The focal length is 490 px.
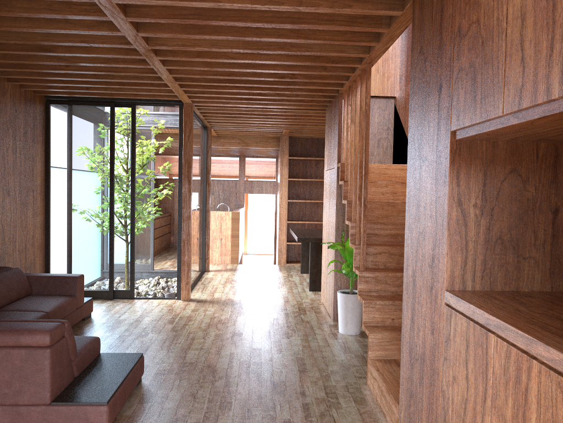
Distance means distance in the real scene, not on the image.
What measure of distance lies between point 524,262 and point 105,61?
3438 mm

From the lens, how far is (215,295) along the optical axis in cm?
605

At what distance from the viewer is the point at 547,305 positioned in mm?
1745

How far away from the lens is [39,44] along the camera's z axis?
143 inches

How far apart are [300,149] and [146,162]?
130 inches

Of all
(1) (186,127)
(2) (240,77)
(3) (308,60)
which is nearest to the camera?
(3) (308,60)

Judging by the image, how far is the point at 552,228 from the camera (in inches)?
78.7

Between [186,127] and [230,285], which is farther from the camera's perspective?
[230,285]

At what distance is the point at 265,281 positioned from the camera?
7.10 meters

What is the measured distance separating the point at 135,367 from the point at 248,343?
1242 mm

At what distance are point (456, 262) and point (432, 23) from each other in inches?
42.3

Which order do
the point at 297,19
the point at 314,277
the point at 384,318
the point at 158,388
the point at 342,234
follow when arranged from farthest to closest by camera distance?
the point at 314,277, the point at 342,234, the point at 384,318, the point at 158,388, the point at 297,19

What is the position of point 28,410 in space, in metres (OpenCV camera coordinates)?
(-1.34, 1.01, 2.50)

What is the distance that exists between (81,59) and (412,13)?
105 inches

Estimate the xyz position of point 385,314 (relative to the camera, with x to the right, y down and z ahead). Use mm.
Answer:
(696, 721, 3524)

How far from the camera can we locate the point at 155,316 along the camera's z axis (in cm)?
496

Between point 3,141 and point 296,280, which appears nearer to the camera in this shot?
point 3,141

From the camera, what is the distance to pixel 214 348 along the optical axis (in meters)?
4.00

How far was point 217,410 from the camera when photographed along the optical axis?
9.46 feet

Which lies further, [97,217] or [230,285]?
[230,285]

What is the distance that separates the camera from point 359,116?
3.96 m

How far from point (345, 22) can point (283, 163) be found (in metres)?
5.71

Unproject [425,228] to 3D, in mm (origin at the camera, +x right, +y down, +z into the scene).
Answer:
(622, 64, 2223)
